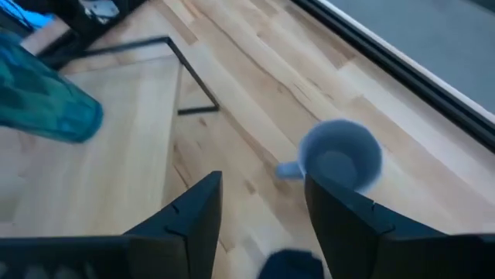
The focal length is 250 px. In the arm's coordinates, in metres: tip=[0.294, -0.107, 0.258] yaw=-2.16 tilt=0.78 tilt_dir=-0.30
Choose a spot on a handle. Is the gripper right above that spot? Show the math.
Handle: at (288, 171)
Going straight down, the gripper lands at: (306, 221)
Gap right in the picture ≈ -0.012 m
Gap up in the picture ≈ 0.051 m
Picture right, in the arm's axes = (cos(yaw), sin(yaw)) = (cos(-2.16), sin(-2.16)) = (-0.556, -0.831)
Picture up, in the arm's axes = (-sin(yaw), cos(yaw)) = (0.831, -0.556)
Move = gap right × picture right + gap up × picture up = -0.012 × (-0.556, -0.831) + 0.051 × (0.831, -0.556) = (0.049, -0.018) m
New position = tip + move = (0.294, -0.107) + (0.049, -0.018) = (0.343, -0.125) m
Distance to move = √(0.049² + (-0.018)²) = 0.052 m
Lined up (within 0.02 m)? 0.052 ≥ 0.02, so no
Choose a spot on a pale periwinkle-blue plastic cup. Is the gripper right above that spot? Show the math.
Pale periwinkle-blue plastic cup: at (339, 153)
Going straight down, the gripper lands at: (306, 221)
Gap right in the picture ≈ 0.054 m
Gap up in the picture ≈ 0.089 m
Picture right, in the arm's axes = (cos(yaw), sin(yaw)) = (cos(-2.16), sin(-2.16)) = (-0.556, -0.831)
Picture up, in the arm's axes = (-sin(yaw), cos(yaw)) = (0.831, -0.556)
Move = gap right × picture right + gap up × picture up = 0.054 × (-0.556, -0.831) + 0.089 × (0.831, -0.556) = (0.044, -0.094) m
New position = tip + move = (0.294, -0.107) + (0.044, -0.094) = (0.338, -0.201) m
Distance to move = √(0.044² + (-0.094)²) = 0.104 m
Lined up (within 0.02 m)? 0.104 ≥ 0.02, so no
